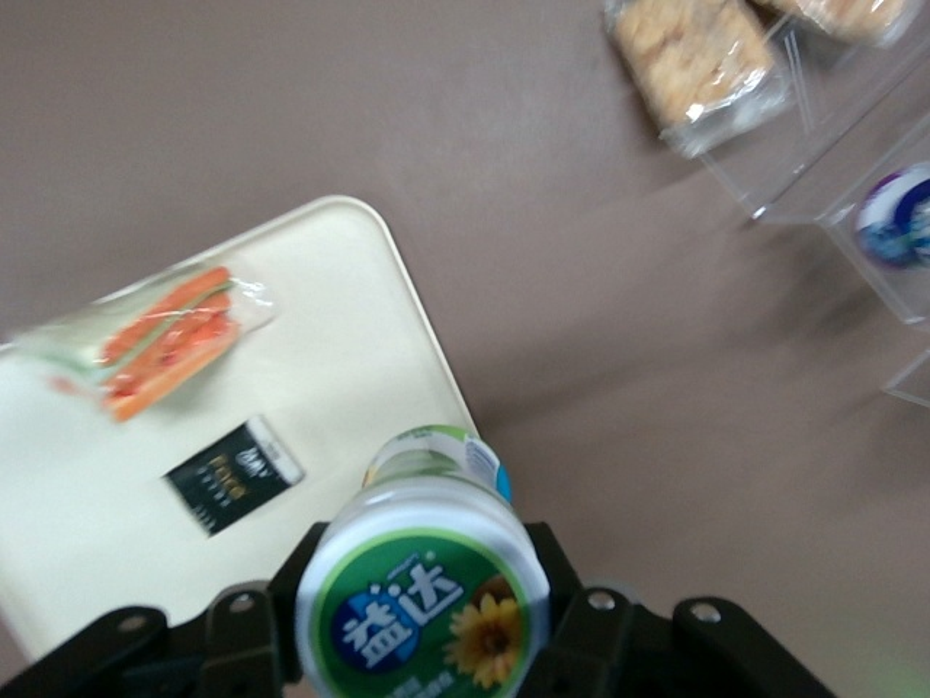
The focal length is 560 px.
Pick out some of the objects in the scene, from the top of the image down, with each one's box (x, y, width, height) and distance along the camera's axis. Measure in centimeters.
1. clear plastic container: [703, 3, 227, 327], 35.3 cm
2. white tray: [0, 196, 474, 463], 38.7 cm
3. orange packaged snack: [15, 263, 239, 159], 30.1 cm
4. black packet: [164, 416, 140, 119], 37.4 cm

